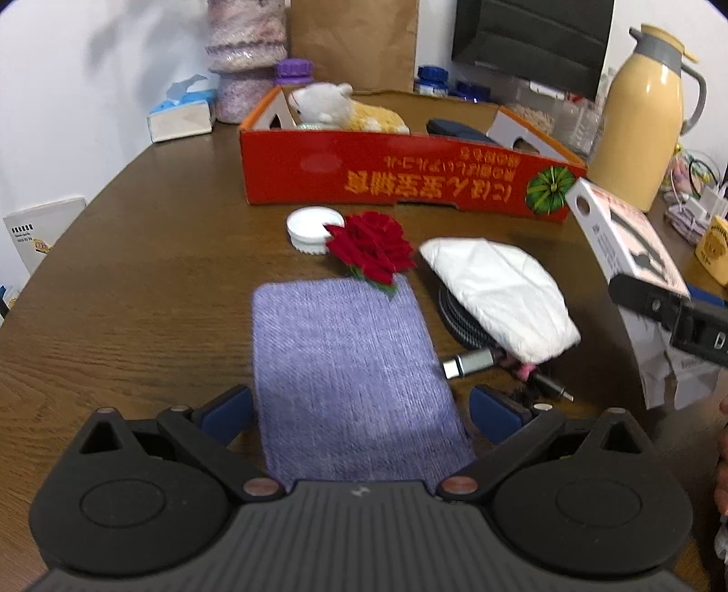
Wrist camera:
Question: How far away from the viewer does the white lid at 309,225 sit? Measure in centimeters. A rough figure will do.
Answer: Looks like 23 cm.

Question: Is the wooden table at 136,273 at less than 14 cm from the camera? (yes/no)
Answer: No

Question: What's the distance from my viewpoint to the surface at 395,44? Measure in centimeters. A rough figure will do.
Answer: That's 42 cm.

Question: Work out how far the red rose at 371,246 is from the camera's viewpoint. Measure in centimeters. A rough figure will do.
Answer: The depth is 20 cm.

